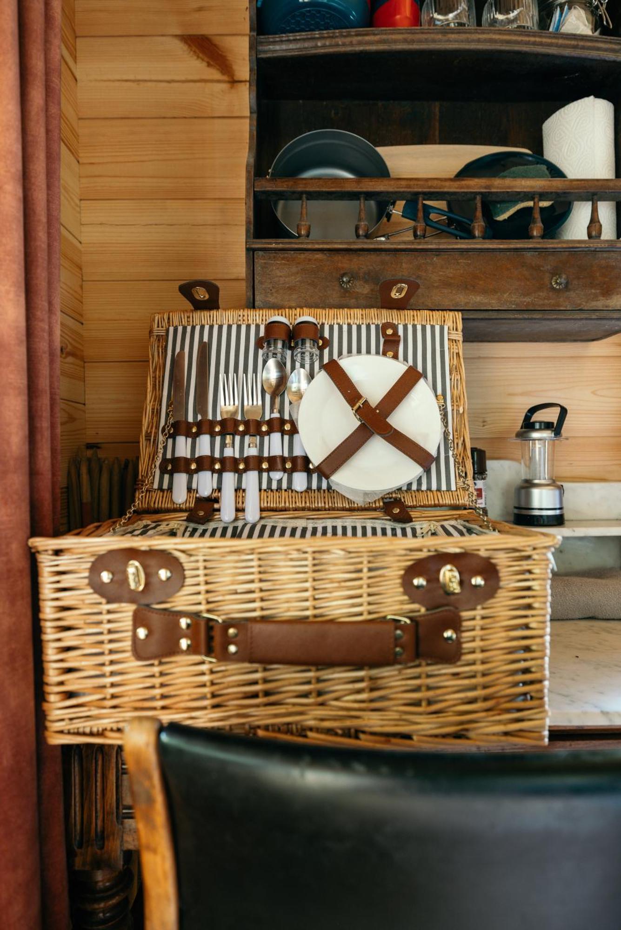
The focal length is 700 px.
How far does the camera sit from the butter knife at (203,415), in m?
The butter knife at (203,415) sits about 0.911 m away.
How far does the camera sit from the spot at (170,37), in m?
The spot at (170,37) sits about 1.156 m away.
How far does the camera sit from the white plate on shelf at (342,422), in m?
The white plate on shelf at (342,422) sits about 0.894 m away.
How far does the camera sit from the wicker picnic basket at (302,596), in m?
The wicker picnic basket at (302,596) sits about 0.641 m away.
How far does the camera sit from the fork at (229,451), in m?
The fork at (229,451) sits about 0.902 m away.
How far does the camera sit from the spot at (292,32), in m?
The spot at (292,32) sits about 0.971 m away.
